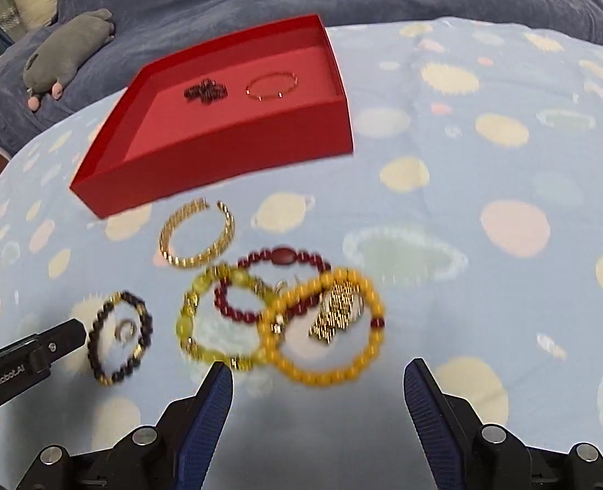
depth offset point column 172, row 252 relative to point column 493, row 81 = -4.7cm
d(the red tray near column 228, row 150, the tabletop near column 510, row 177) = 20.3cm
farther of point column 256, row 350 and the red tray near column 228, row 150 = the red tray near column 228, row 150
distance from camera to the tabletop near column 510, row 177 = 20.9cm
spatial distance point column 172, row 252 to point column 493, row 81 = 34.0cm
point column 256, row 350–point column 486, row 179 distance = 18.9cm
